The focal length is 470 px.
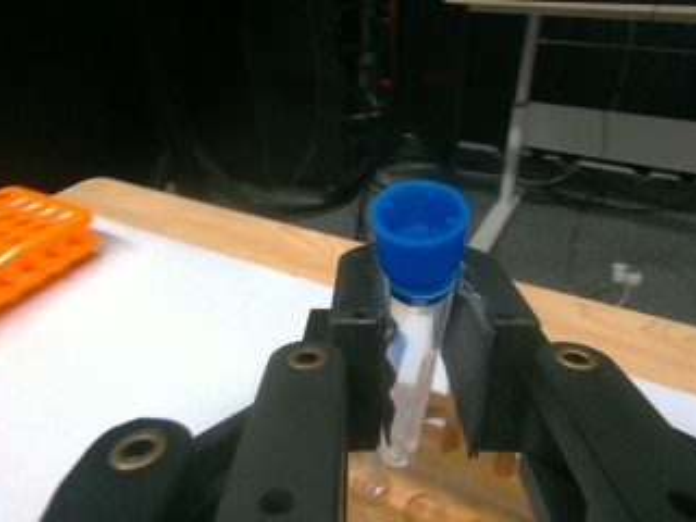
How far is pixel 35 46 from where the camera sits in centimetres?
119.1

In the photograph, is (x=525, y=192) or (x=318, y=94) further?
(x=525, y=192)

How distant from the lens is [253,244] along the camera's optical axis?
1.650 feet

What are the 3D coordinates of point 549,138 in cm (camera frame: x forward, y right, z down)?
(153.8, 67.0, -40.8)

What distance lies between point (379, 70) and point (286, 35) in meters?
0.703

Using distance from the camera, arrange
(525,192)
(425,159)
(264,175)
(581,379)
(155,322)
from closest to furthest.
(581,379) → (155,322) → (264,175) → (525,192) → (425,159)

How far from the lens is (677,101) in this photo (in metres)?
1.499

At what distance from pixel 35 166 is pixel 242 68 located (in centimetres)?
62.2

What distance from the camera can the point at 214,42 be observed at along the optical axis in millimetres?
1407

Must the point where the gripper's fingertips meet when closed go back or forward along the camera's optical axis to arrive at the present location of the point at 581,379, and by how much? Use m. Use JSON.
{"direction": "back", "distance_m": 0.049}

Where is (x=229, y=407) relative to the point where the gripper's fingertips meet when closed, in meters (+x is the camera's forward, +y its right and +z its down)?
(0.198, -0.090, 0.087)

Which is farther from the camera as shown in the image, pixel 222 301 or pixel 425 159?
pixel 425 159

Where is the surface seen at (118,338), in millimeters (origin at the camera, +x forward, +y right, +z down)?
(369, -176, 60)

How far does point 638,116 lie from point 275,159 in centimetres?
114.2

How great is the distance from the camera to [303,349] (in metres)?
0.072

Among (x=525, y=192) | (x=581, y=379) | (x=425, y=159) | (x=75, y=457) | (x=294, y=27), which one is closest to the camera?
(x=581, y=379)

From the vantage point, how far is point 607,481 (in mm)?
47

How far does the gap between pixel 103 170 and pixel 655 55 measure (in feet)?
5.735

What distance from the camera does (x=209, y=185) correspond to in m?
1.637

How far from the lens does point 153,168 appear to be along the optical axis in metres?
1.579

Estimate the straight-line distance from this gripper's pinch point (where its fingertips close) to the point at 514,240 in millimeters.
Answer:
1539

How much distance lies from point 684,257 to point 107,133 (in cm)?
181.1

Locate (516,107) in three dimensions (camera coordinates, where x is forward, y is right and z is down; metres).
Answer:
(1.479, 0.539, -0.489)

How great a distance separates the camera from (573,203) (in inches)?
68.05

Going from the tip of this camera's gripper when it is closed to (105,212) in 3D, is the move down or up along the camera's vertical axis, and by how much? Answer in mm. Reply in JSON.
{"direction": "up", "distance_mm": 67}

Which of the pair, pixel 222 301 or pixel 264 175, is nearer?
pixel 222 301

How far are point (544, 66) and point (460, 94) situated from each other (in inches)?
12.13
